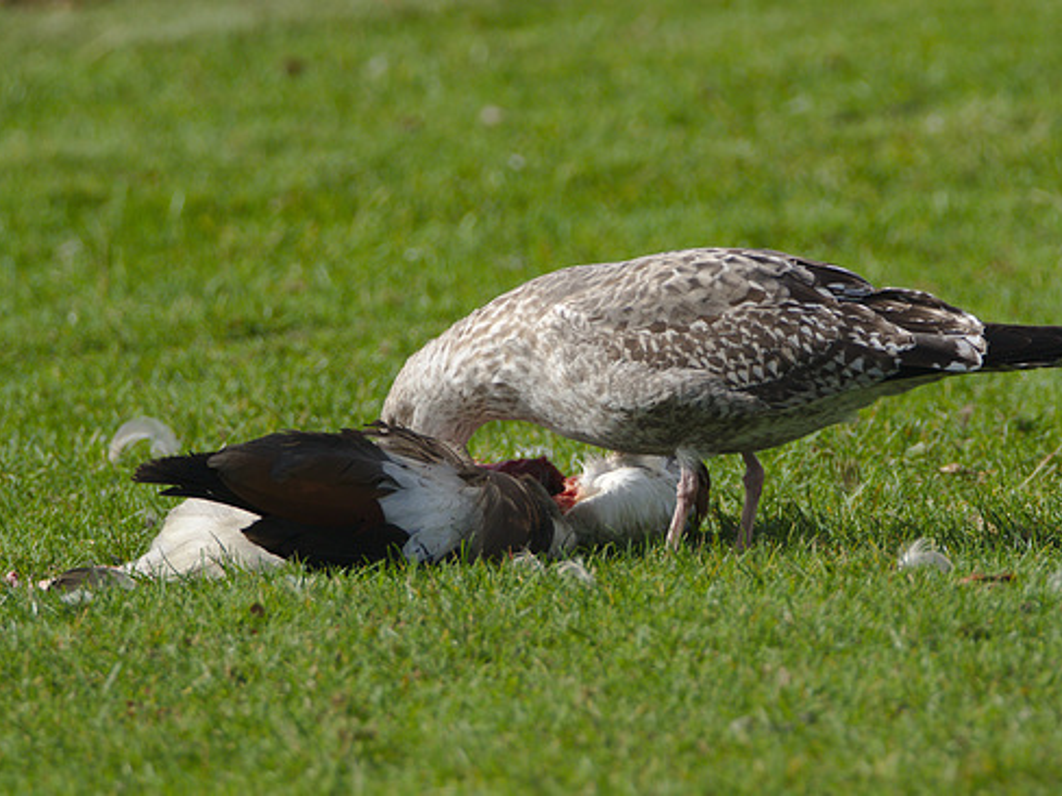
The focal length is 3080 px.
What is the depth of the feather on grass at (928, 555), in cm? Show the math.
Edge pixels: (897, 561), (953, 565)
Real span: about 17.6 cm
Span in pixels = sqrt((953 - 897)^2 + (565 - 561)^2) = 56 px
Distance = focal length * real span / span in pixels = 3080 * 17.6 / 56 = 968.0 cm
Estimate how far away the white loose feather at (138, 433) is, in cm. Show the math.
Edge pixels: (107, 452), (181, 443)
Real span: about 31.6 cm
Span in pixels = sqrt((181 - 107)^2 + (452 - 443)^2) = 75 px
Distance = focal length * real span / span in pixels = 3080 * 31.6 / 75 = 1297.7 cm
